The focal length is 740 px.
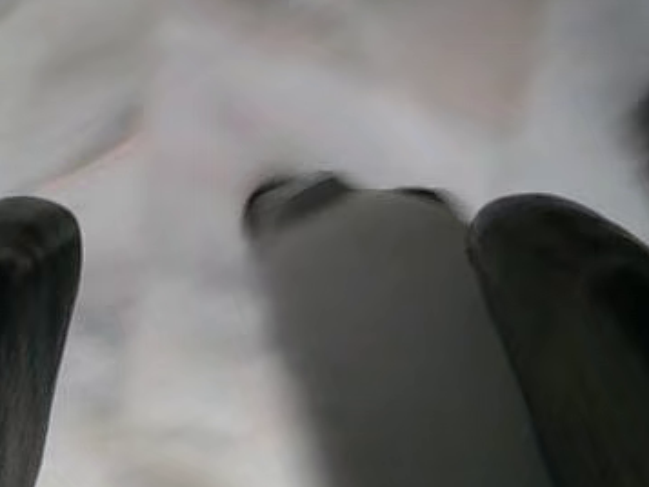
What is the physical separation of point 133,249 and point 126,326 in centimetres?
6.7

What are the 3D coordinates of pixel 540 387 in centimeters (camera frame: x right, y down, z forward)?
(2.3, 1.6, 8.6)

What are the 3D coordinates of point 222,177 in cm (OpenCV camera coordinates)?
(-8.5, -5.5, 61.4)

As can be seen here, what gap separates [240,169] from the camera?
614 mm

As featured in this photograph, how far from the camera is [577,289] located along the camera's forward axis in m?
0.080

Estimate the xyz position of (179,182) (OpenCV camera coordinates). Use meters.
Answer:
(-0.122, -0.050, 0.613)

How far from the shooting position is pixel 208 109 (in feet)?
1.985

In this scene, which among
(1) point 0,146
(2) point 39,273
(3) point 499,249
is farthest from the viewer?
(1) point 0,146

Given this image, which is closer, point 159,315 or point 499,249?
point 499,249

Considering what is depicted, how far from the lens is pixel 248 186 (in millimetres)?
616

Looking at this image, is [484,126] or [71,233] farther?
[484,126]

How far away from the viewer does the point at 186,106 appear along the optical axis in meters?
0.604

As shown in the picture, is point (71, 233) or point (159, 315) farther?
point (159, 315)

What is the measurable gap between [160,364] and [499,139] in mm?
340

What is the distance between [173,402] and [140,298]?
0.311 feet

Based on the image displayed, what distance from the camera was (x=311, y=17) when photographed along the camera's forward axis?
600mm

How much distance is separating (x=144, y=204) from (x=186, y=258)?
5.8 centimetres

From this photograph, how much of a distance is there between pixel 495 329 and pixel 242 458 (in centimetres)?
58.8

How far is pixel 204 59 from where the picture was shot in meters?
0.599

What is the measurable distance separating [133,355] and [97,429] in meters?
0.076

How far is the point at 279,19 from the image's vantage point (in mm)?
598

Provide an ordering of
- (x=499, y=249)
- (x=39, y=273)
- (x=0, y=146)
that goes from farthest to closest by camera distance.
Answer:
1. (x=0, y=146)
2. (x=499, y=249)
3. (x=39, y=273)

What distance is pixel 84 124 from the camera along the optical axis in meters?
0.601
